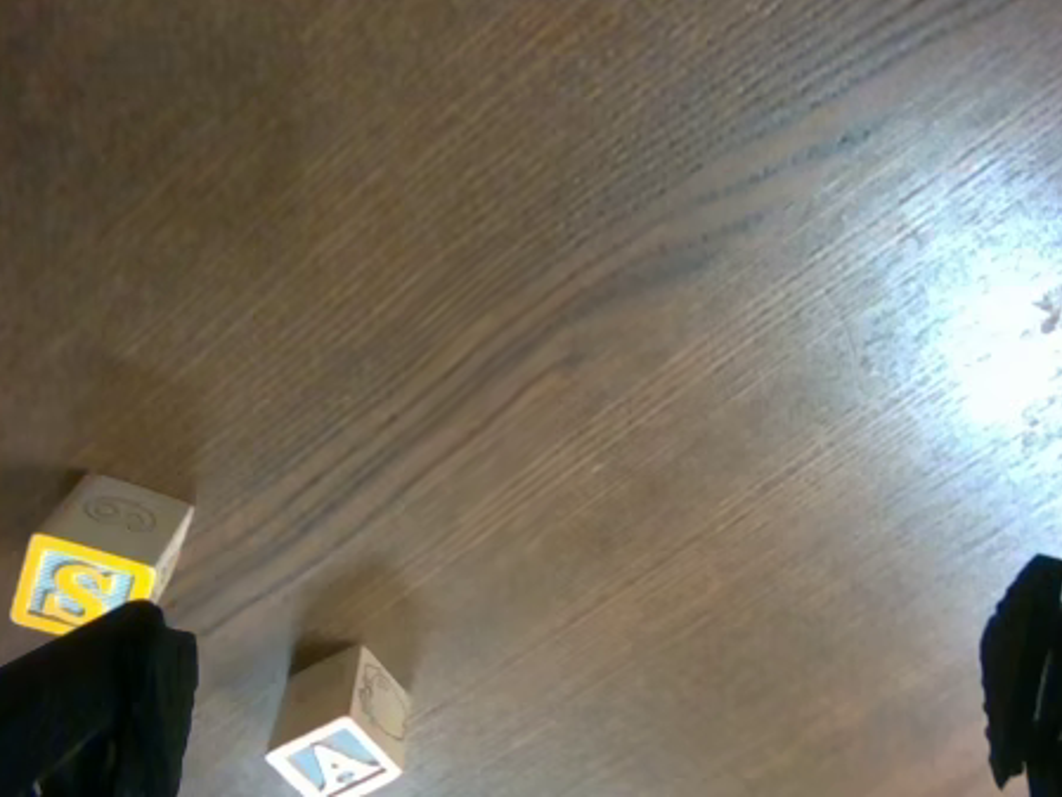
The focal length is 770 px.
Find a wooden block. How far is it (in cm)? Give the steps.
Position in the image: (344, 717)
Edge pixels: (279, 715), (406, 728)
Size in pixels = √((406 − 279)² + (728 − 715)²) = 128 px
Actual size ≈ 3.9 cm
Depth = focal length × actual size ÷ size in pixels = 770 × 3.9 ÷ 128 = 23.5 cm
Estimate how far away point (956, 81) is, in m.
0.198
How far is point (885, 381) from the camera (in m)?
0.230
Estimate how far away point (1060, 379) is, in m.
0.236
